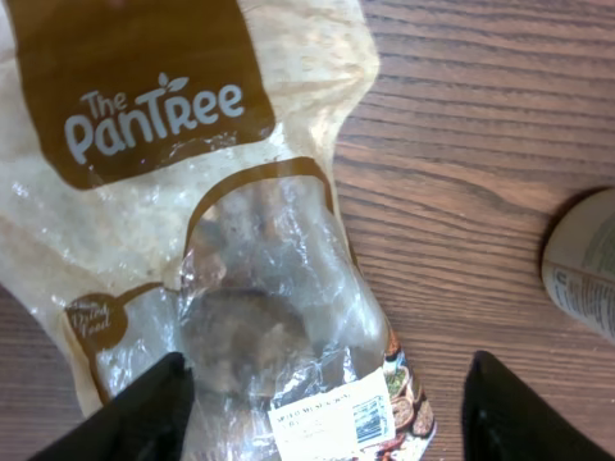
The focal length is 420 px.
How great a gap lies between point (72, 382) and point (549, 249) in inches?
8.83

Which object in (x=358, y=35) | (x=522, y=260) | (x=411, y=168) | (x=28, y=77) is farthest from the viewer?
(x=522, y=260)

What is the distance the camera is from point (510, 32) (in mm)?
167

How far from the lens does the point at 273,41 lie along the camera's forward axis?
0.138 m

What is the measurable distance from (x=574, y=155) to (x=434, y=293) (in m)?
0.090

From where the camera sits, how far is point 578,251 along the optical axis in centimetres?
18.4

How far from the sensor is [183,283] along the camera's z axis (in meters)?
0.152

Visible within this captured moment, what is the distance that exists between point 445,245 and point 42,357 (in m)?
0.180

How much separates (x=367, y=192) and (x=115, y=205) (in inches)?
3.82

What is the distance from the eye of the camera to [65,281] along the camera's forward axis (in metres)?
0.148

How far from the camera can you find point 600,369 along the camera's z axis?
0.237 meters

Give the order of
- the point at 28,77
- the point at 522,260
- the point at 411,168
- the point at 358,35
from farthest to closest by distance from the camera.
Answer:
the point at 522,260 > the point at 411,168 > the point at 358,35 > the point at 28,77

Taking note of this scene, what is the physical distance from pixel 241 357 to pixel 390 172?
0.313 ft

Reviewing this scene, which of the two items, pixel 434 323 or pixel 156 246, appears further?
pixel 434 323

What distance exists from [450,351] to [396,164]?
0.102 metres

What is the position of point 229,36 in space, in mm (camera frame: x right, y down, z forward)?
(-25, -61, 131)

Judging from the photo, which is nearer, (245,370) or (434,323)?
(245,370)

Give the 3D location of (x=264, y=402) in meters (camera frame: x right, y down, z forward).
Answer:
(-0.016, 0.065, 0.157)

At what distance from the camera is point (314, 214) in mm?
146

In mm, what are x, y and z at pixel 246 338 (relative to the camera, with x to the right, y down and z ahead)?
(-23, 40, 154)

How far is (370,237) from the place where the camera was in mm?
182

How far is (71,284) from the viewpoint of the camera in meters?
0.149

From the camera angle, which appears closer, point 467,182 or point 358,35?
point 358,35
